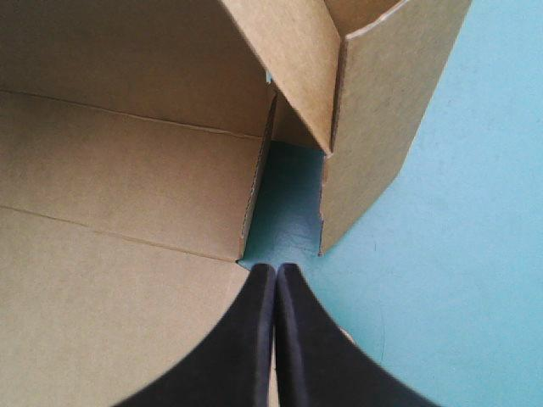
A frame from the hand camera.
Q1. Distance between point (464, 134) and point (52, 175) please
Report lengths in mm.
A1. ~321 mm

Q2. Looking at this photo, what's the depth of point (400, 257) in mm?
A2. Roughly 297 mm.

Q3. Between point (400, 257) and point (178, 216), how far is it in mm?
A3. Around 165 mm.

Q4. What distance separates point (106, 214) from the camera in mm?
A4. Roughly 323 mm.

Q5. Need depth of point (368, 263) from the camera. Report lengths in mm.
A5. 298 mm or so.

